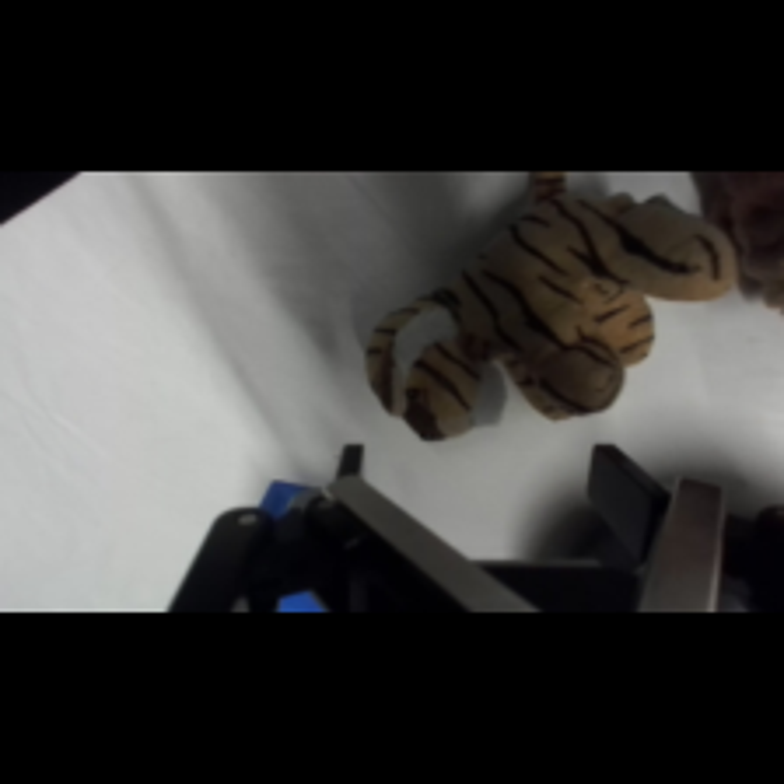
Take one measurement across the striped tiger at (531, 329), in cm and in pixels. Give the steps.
Physical span ≈ 12.3 cm
Endpoints: (425, 436), (663, 199)
Apparent span = sqrt((663 - 425)^2 + (436 - 199)^2) = 336 px
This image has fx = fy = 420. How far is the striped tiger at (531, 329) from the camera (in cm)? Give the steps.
Distance = focal length * physical span / apparent span = 420 * 12.3 / 336 = 15.4 cm
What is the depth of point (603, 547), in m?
0.25
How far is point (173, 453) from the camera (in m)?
0.24
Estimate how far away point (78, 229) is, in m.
0.20
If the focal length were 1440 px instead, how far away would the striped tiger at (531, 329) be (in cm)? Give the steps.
Distance = focal length * physical span / apparent span = 1440 * 12.3 / 336 = 52.7 cm
